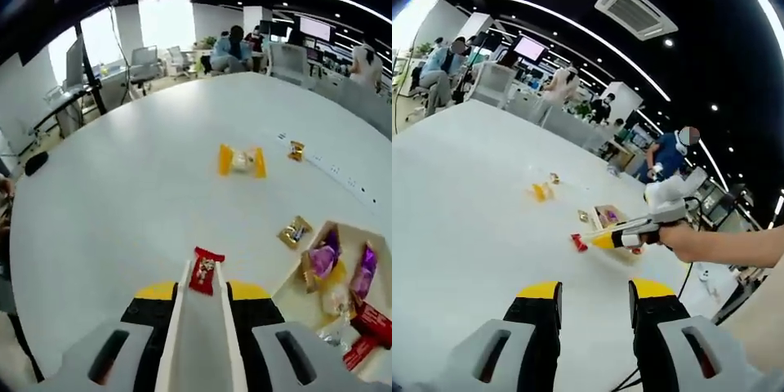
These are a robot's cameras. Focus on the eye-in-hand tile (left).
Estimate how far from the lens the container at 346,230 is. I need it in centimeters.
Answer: 14.1 centimeters
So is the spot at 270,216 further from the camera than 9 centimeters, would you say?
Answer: Yep
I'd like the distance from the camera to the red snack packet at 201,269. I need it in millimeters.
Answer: 160 millimeters
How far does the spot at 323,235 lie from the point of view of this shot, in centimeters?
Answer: 14.5 centimeters
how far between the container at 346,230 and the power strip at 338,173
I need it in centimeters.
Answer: 15.0 centimeters
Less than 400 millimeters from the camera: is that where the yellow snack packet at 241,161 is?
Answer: Yep
